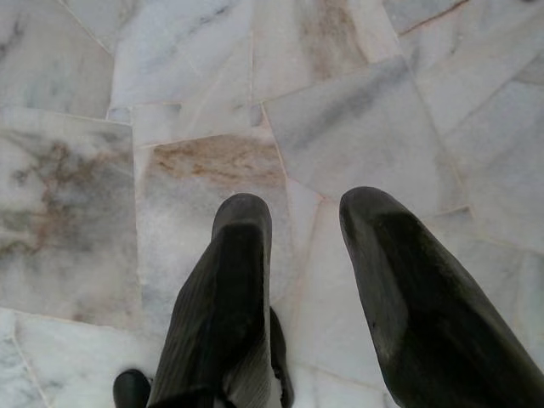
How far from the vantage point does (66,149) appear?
2.483ft

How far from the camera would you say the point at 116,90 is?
2.526 feet

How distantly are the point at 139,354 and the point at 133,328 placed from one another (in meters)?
0.05

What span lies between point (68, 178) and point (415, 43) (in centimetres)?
81.1

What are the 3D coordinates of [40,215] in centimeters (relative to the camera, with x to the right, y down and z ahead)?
(-50.5, 2.7, 73.7)

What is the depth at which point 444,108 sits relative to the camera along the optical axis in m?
0.71

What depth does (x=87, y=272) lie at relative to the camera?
0.71 metres

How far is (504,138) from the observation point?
698mm

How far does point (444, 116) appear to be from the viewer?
71.0 centimetres

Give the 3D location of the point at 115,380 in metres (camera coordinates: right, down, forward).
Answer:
(-0.310, 0.349, 0.670)

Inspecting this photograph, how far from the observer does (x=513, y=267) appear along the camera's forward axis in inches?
25.66

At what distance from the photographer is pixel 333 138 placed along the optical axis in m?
0.71

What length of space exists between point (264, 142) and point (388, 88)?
0.29 m

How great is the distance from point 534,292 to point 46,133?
3.491ft

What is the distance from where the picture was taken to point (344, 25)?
753 mm

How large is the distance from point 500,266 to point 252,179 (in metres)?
0.51

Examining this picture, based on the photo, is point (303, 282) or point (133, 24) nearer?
point (303, 282)

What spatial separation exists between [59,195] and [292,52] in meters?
0.60

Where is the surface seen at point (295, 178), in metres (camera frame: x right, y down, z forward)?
(0.046, -0.050, 0.702)

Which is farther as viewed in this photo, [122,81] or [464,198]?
[122,81]
